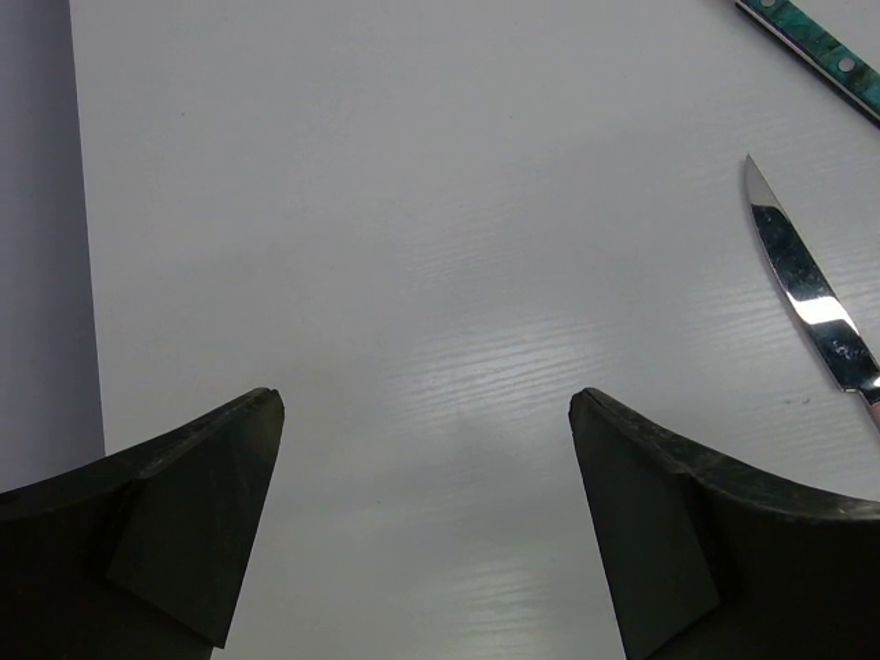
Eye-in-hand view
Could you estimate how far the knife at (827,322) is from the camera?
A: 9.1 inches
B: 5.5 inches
A
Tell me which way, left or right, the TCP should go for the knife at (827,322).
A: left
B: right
B
